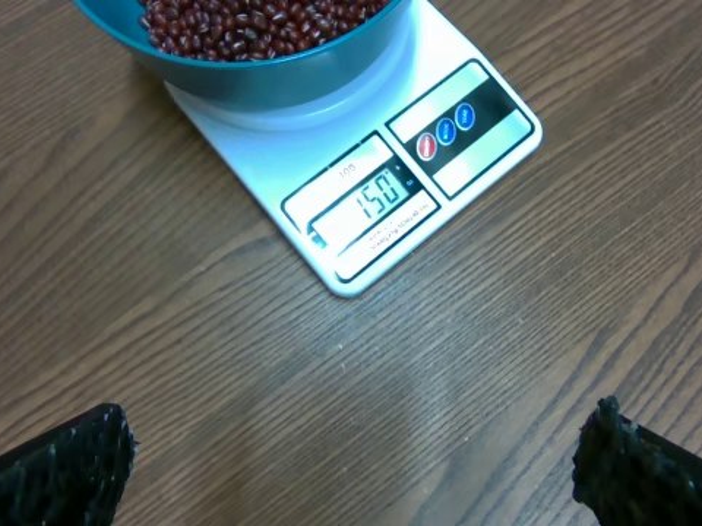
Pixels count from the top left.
Q: Q: distance between the display at column 379, row 195 and the blue bowl at column 268, row 85 in m? Number only.
A: 0.08
Q: What's your best estimate of how long the display at column 379, row 195 is in m? Number only.
A: 0.05
Q: will need to grip the display at column 379, row 195, how wide is it
In m, please. Number only.
A: 0.02
Q: Which of the blue bowl at column 268, row 85 and the scale at column 366, row 162 is at the greater distance from the camera?
A: scale
